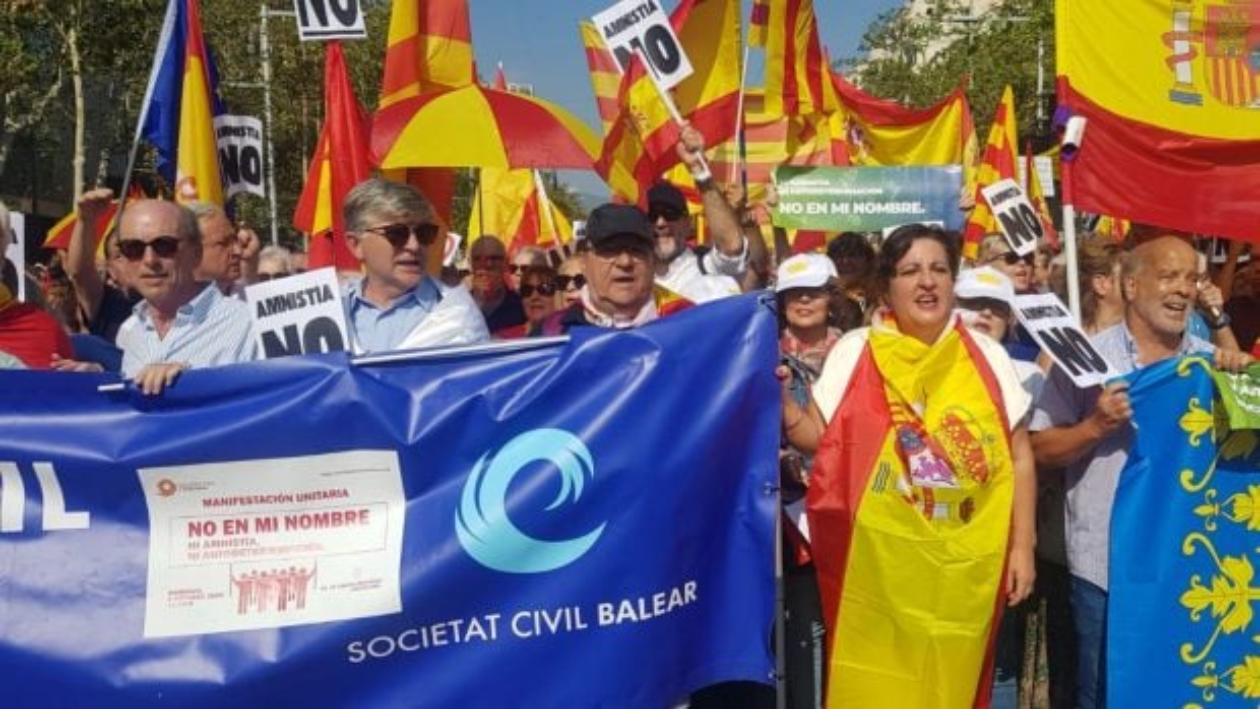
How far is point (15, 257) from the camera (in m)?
6.445
